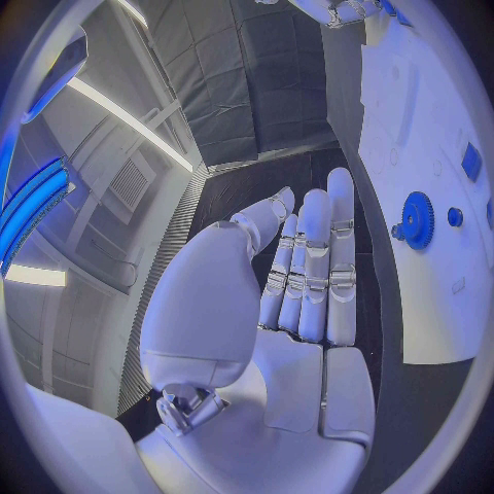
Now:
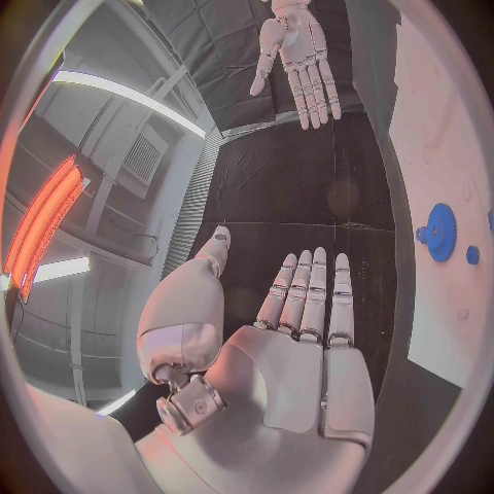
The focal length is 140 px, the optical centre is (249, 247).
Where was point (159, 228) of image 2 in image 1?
[139, 257]
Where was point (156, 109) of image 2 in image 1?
[148, 137]
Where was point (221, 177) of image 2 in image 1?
[204, 211]
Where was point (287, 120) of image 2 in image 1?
[269, 159]
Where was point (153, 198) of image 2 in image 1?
[137, 225]
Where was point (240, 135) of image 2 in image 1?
[225, 171]
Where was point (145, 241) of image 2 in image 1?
[124, 268]
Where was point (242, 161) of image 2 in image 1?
[225, 196]
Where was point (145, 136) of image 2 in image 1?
[135, 162]
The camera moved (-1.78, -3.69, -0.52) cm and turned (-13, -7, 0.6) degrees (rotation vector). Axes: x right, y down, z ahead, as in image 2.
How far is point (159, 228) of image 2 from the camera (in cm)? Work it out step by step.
Same point in image 1: (139, 257)
Lens distortion: too large to triangulate
Depth by eye ≈ 153.3 cm
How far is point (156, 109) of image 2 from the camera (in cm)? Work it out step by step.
Same point in image 1: (148, 137)
Lens distortion: too large to triangulate
Depth by eye ≈ 100.2 cm
